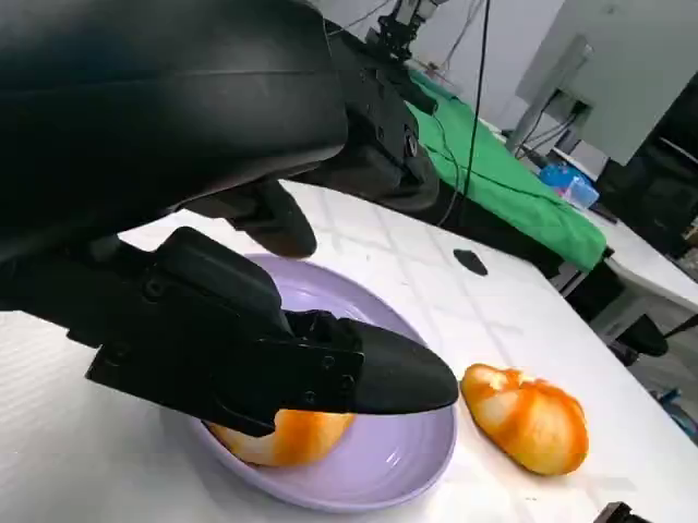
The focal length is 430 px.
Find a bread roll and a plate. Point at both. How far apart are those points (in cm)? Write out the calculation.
Bread roll: pixel (303, 436), depth ≈ 21.4 cm
Plate: pixel (388, 458), depth ≈ 26.7 cm
Gap in the image plane ≈ 5.8 cm
Depth gap = 26.7 - 21.4 = 5.3 cm
Straight-line distance = sqrt(gap in the image plane^2 + depth gap^2) = sqrt(5.8^2 + 5.3^2) = 7.9 cm
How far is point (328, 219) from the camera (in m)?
0.505
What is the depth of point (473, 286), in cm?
55.0
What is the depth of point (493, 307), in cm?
52.5
